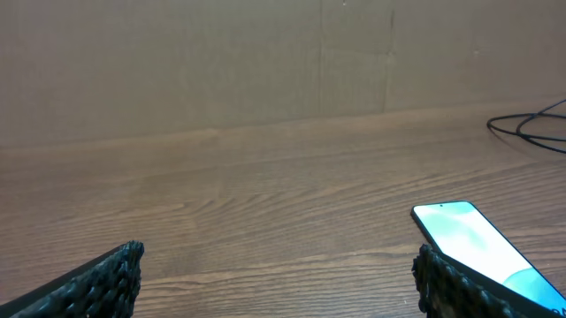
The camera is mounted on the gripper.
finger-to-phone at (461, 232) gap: 293 mm
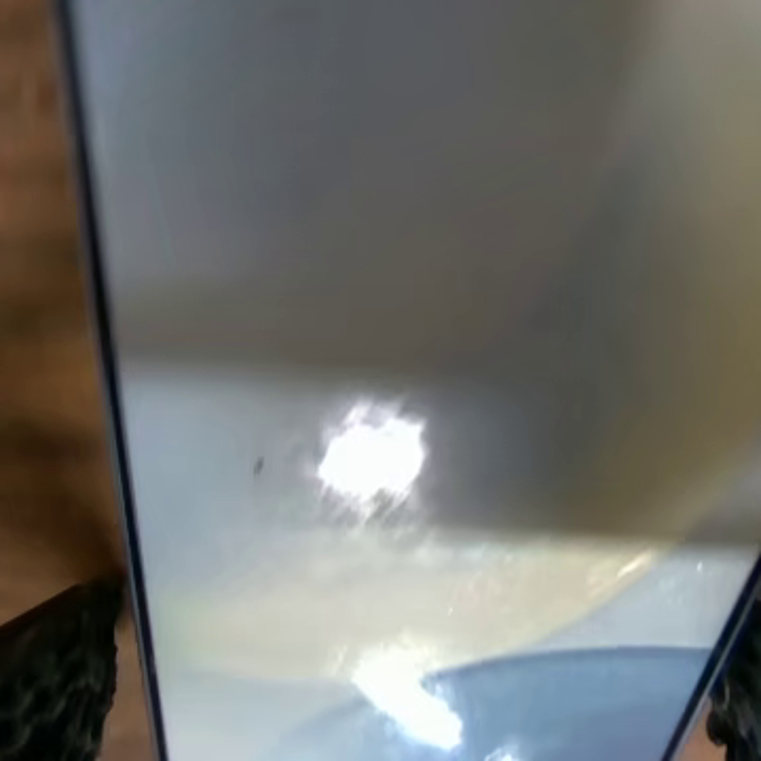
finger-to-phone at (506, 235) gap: 57 mm
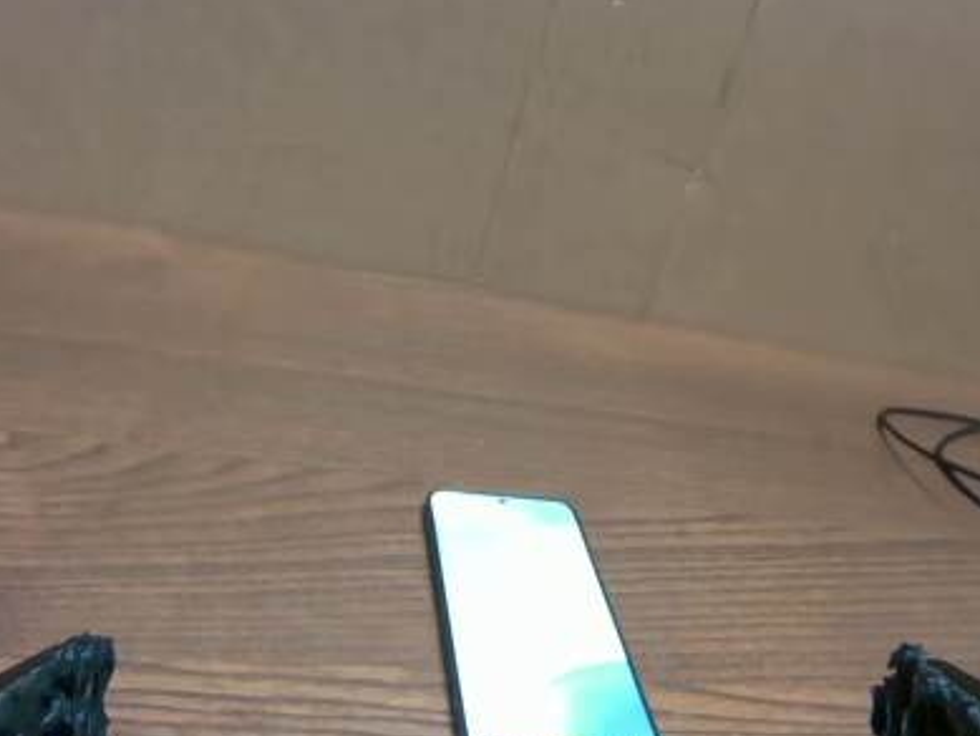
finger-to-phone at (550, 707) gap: 218 mm
